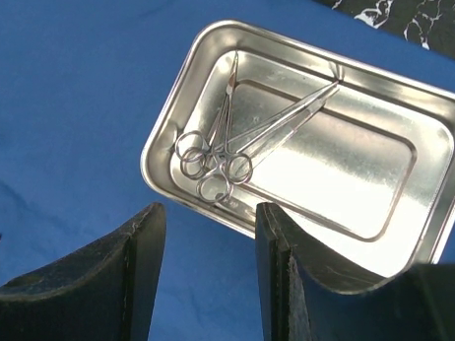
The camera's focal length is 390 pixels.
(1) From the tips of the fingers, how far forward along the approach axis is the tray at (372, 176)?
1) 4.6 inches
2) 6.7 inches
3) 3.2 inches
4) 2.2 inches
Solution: 1
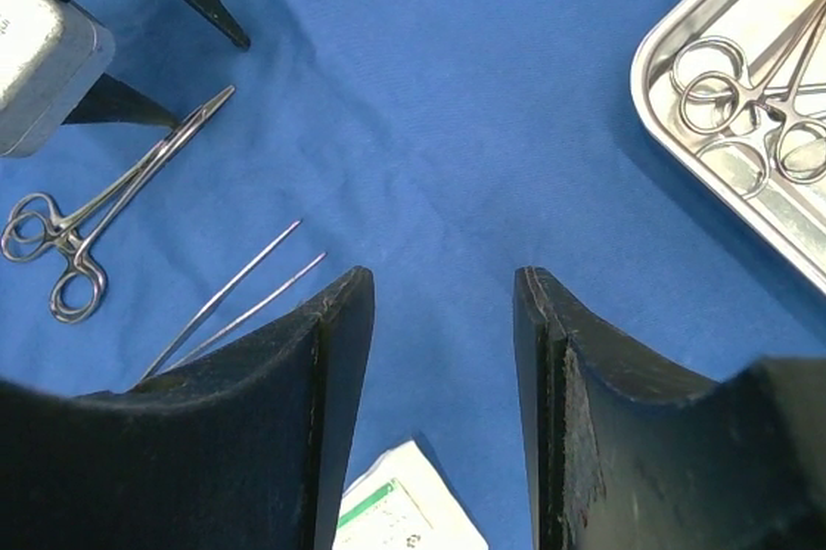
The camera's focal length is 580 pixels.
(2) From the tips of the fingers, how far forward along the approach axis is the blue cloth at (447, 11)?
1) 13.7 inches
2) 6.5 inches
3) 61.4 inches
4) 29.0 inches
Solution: 2
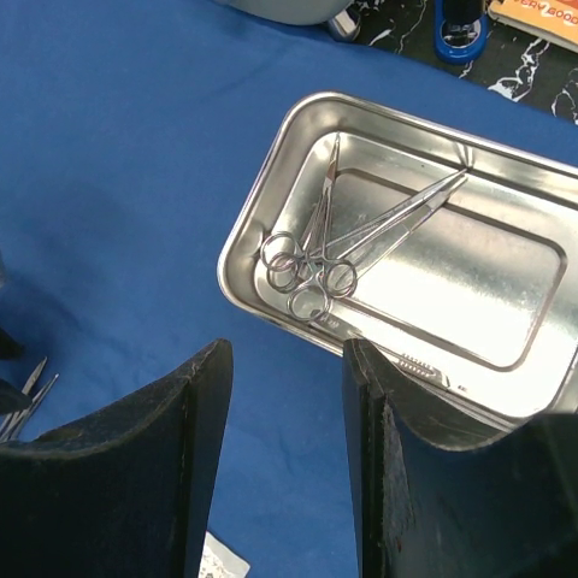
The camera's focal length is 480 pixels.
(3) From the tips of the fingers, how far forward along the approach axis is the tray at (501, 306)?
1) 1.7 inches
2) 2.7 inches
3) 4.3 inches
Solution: 3
